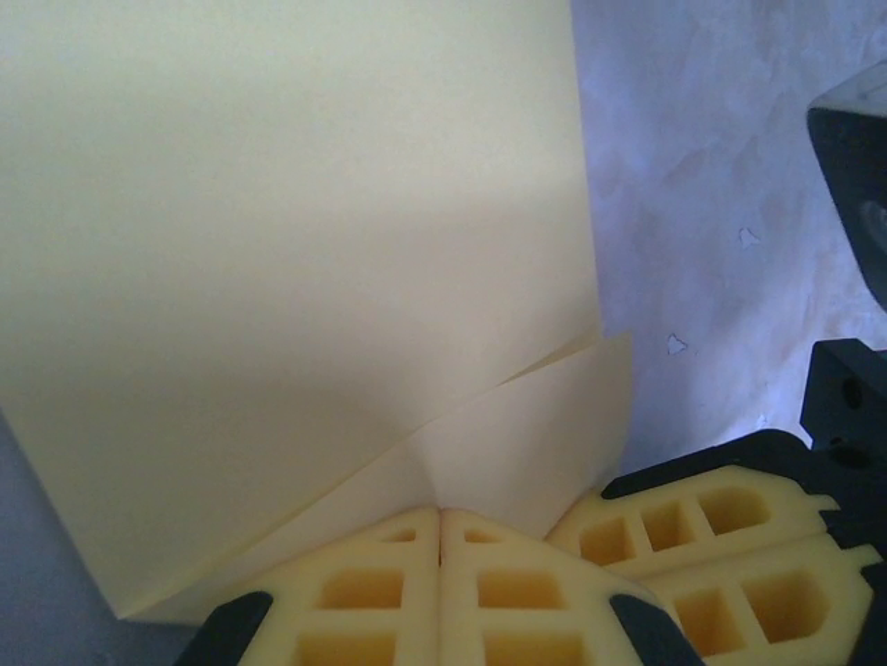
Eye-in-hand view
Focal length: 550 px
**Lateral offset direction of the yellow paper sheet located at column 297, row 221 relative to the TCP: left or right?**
left

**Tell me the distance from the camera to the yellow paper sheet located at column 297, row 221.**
72 mm

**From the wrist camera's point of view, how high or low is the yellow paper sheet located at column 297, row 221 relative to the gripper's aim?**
54 mm up

